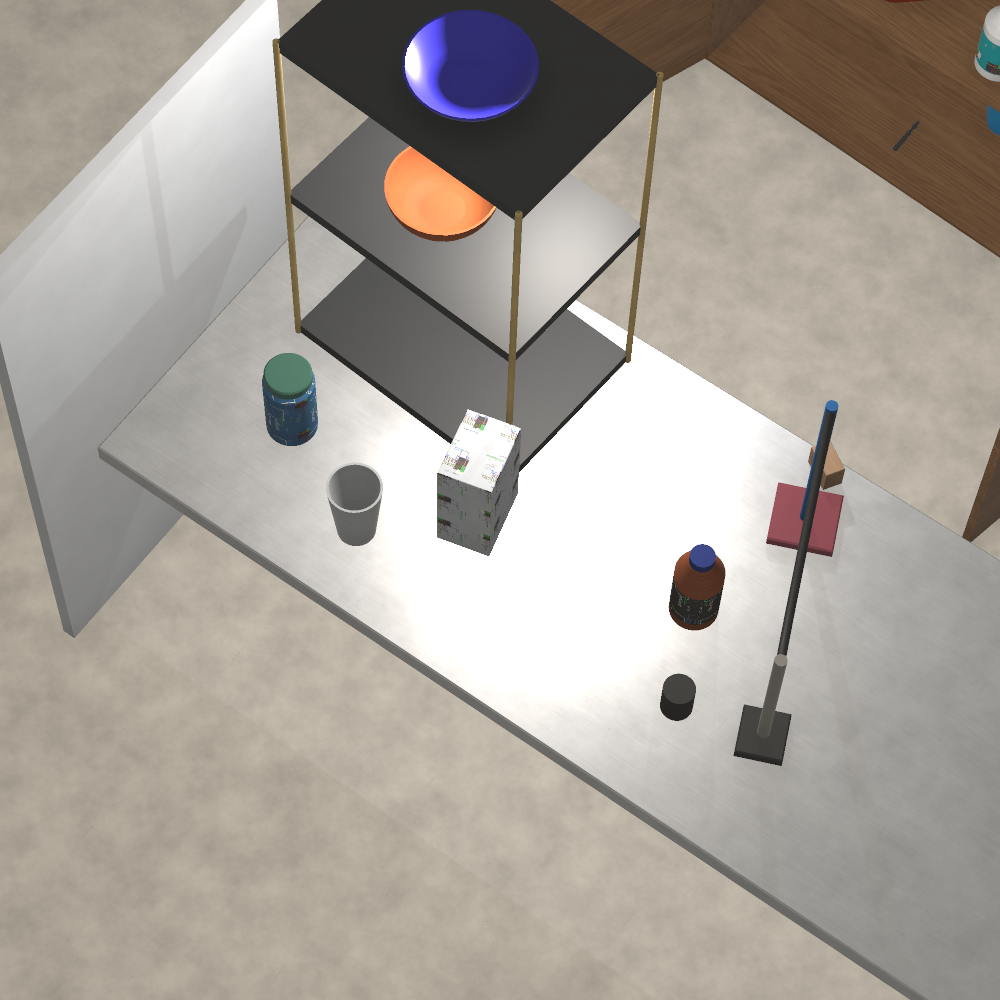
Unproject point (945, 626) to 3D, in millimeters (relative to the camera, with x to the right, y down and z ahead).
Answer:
(527, 150, 3465)

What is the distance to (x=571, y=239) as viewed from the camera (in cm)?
335.3

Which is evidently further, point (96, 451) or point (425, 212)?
point (96, 451)

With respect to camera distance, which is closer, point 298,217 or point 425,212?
point 425,212

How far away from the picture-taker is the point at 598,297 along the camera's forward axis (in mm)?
4466

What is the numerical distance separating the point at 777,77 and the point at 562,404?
1.270 metres

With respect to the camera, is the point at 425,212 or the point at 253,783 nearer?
the point at 425,212

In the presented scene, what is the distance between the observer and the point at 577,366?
11.828 feet

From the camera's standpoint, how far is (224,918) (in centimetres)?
398.2

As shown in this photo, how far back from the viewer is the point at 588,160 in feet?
15.044

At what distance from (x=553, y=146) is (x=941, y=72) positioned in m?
1.374

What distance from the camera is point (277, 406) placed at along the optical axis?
347.7 centimetres

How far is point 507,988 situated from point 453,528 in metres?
0.786

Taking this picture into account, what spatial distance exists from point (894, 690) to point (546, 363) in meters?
0.591

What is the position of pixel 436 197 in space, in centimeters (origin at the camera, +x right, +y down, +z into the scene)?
(-7.3, -34.8, 337.1)

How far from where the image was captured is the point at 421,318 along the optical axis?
3634mm

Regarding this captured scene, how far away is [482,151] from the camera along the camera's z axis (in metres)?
3.062
